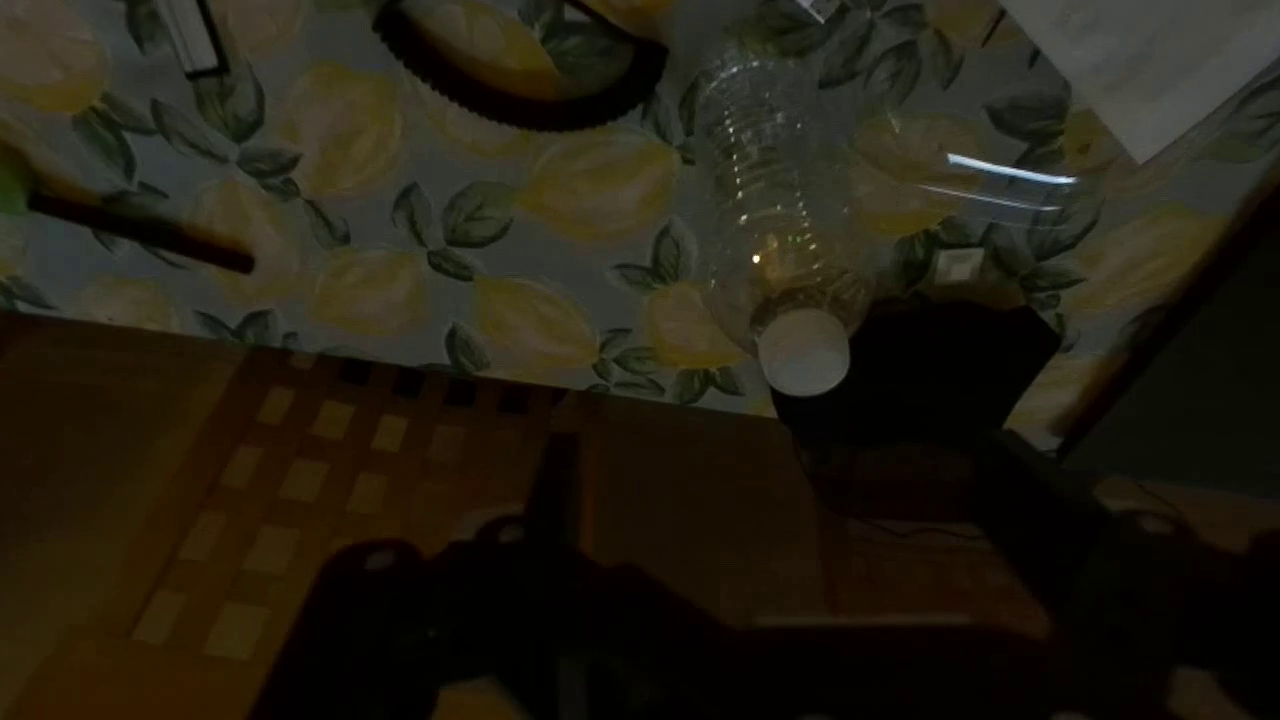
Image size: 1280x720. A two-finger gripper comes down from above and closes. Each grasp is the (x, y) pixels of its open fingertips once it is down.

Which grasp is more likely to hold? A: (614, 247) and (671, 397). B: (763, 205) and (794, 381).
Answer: B

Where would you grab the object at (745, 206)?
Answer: [[698, 339], [898, 309]]

